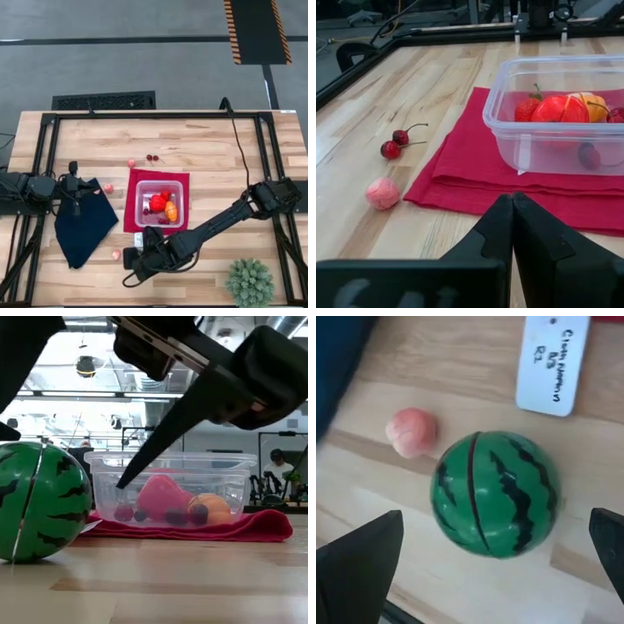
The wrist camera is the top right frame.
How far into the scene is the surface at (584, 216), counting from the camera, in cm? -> about 23.9 cm
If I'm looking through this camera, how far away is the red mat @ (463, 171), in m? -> about 0.298 m
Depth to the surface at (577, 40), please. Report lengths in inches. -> about 26.0 in
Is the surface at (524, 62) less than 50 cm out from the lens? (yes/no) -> yes
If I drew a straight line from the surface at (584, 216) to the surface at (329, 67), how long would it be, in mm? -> about 3950 mm
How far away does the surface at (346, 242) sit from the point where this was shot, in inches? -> about 9.9 in
